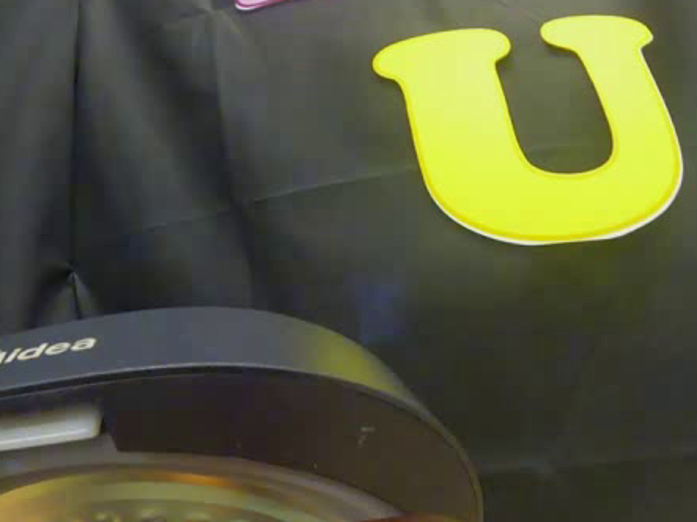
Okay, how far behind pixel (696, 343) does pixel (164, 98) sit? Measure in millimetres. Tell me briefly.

From the viewpoint, pixel (164, 98) is farther than pixel (696, 343) by approximately 234 mm.

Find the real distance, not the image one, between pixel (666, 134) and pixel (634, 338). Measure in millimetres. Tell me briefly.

The distance of pixel (666, 134) from pixel (634, 338) is about 255 mm.

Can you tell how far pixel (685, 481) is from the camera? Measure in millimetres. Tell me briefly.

From where the picture was taken, pixel (685, 481) is about 414 mm away.

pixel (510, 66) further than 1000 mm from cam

No.

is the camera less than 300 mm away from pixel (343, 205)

No.

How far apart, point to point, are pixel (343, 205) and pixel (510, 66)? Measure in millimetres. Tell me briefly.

Straight-line distance, pixel (343, 205) to pixel (510, 66): 272 mm.

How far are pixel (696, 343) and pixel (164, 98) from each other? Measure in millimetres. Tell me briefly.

Pixel (696, 343) and pixel (164, 98) sit about 749 mm from each other.

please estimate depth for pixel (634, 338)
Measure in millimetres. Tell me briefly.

The distance between the lens and pixel (634, 338) is 456 mm.

